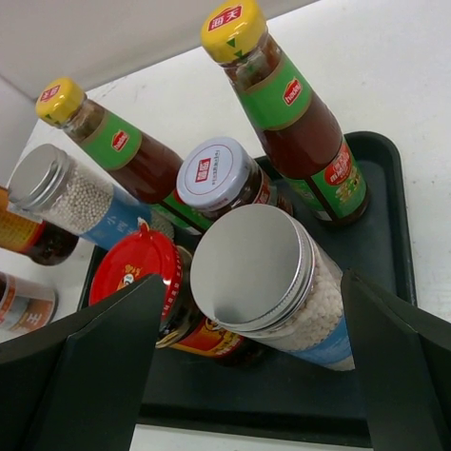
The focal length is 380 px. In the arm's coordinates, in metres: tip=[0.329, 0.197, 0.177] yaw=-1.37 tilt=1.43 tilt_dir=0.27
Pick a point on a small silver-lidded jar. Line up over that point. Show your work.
Small silver-lidded jar: pixel (264, 281)
Where the gripper would land: (260, 286)
Error right in the picture ≈ 0.002 m
Error up in the picture ≈ 0.002 m
Picture right, in the arm's axes = (cos(yaw), sin(yaw)) = (cos(-1.37), sin(-1.37)) = (0.199, -0.980)
Picture up, in the arm's axes = (-sin(yaw), cos(yaw)) = (0.980, 0.199)
Move = error right × picture right + error up × picture up = 0.002 × (0.199, -0.980) + 0.002 × (0.980, 0.199) = (0.002, -0.002) m
New position = tip + move = (0.329, 0.197) + (0.002, -0.002) = (0.331, 0.195) m
Length of the move = √(0.002² + (-0.002)²) = 0.003 m
Lined up before the move (within 0.02 m)? 0.003 < 0.02, so yes
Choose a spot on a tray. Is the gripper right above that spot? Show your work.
Tray: pixel (284, 397)
Where the gripper would land: (260, 286)
Error right in the picture ≈ -0.062 m (as if seen from straight overhead; perspective puts the point's pixel right of the landing spot)
Error up in the picture ≈ -0.023 m
Picture right, in the arm's axes = (cos(yaw), sin(yaw)) = (cos(-1.37), sin(-1.37)) = (0.199, -0.980)
Picture up, in the arm's axes = (-sin(yaw), cos(yaw)) = (0.980, 0.199)
Move = error right × picture right + error up × picture up = -0.062 × (0.199, -0.980) + (-0.023) × (0.980, 0.199) = (-0.035, 0.056) m
New position = tip + move = (0.329, 0.197) + (-0.035, 0.056) = (0.294, 0.253) m
Length of the move = √((-0.035)² + 0.056²) = 0.066 m
Lined up (within 0.02 m)? 0.066 ≥ 0.02, so no
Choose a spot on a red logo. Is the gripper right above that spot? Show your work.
Red logo: pixel (293, 90)
Where the gripper would land: (260, 286)
Error right in the picture ≈ 0.021 m
Error up in the picture ≈ 0.111 m
Picture right, in the arm's axes = (cos(yaw), sin(yaw)) = (cos(-1.37), sin(-1.37)) = (0.199, -0.980)
Picture up, in the arm's axes = (-sin(yaw), cos(yaw)) = (0.980, 0.199)
Move = error right × picture right + error up × picture up = 0.021 × (0.199, -0.980) + 0.111 × (0.980, 0.199) = (0.113, 0.002) m
New position = tip + move = (0.329, 0.197) + (0.113, 0.002) = (0.442, 0.199) m
Length of the move = √(0.113² + 0.002²) = 0.113 m
Lined up (within 0.02 m)? 0.113 ≥ 0.02, so no
